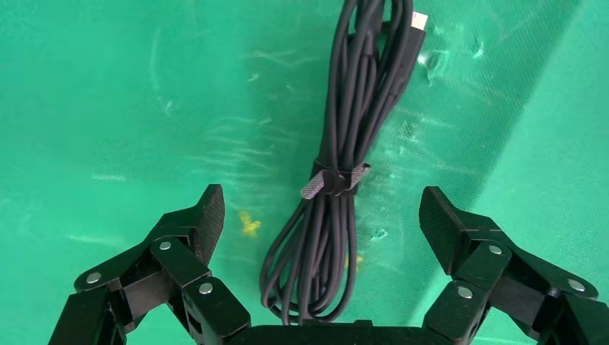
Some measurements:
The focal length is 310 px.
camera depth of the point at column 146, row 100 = 0.163 meters
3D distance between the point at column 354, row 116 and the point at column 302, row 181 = 0.050 meters
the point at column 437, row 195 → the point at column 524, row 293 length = 0.052 meters
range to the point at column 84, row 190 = 0.177 meters
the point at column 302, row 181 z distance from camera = 0.171 meters
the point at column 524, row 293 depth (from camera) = 0.098 meters
